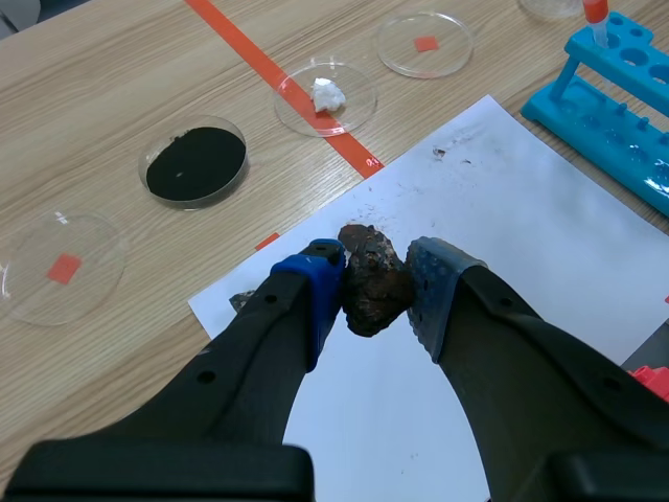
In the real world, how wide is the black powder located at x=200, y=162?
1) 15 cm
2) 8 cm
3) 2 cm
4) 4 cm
2
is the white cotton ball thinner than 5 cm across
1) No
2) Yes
2
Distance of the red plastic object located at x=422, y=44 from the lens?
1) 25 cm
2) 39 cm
2
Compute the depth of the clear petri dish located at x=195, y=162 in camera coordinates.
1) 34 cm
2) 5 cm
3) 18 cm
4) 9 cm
1
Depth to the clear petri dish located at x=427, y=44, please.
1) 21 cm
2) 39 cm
2
